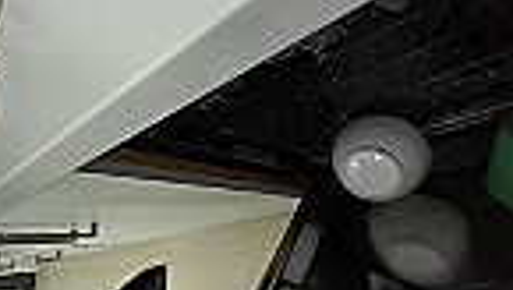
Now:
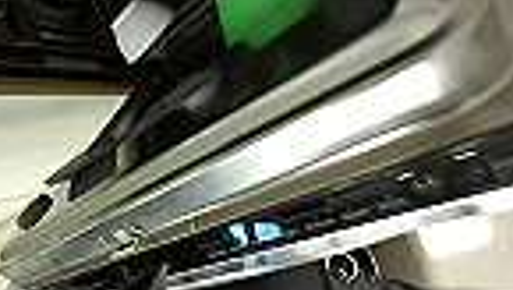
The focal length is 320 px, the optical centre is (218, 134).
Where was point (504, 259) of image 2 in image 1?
out of view
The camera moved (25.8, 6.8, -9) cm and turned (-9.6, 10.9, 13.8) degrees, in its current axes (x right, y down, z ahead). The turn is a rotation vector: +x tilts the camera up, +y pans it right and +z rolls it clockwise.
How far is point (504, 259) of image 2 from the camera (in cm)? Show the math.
Same point in image 1: out of view, so can't triangulate
Depth ≈ 65.7 cm
